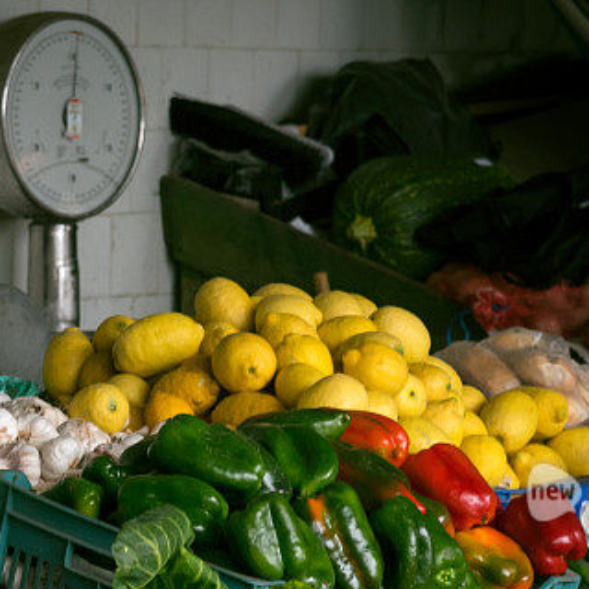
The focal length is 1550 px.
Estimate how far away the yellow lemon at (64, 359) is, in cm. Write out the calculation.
Edge pixels: (80, 329), (49, 396)
Actual size ~ 19.7 cm
Size in pixels = sqrt((80 - 49)**2 + (396 - 329)**2) = 74 px
Distance from the camera = focal length * actual size / size in pixels = 1550 * 19.7 / 74 = 412.6 cm
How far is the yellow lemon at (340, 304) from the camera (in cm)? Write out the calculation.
Edge pixels: (316, 306), (372, 302)
Actual size ~ 15.8 cm
Size in pixels = sqrt((372 - 316)**2 + (306 - 302)**2) = 56 px
Distance from the camera = focal length * actual size / size in pixels = 1550 * 15.8 / 56 = 437.3 cm
